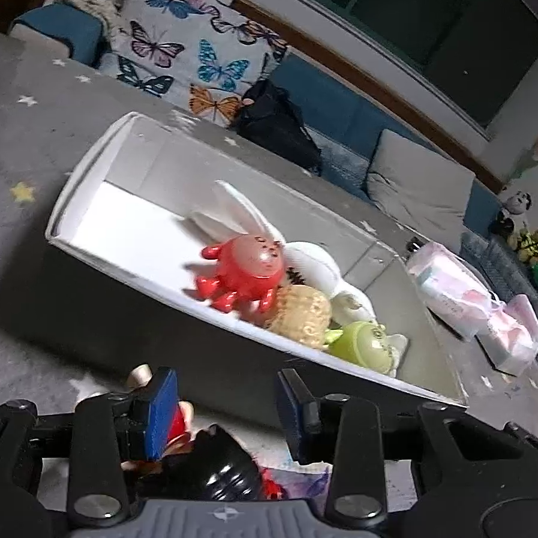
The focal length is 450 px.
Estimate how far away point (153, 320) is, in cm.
20.4
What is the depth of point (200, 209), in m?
0.379
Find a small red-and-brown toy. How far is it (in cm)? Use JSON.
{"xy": [249, 269], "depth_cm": 30.8}
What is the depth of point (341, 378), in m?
0.227
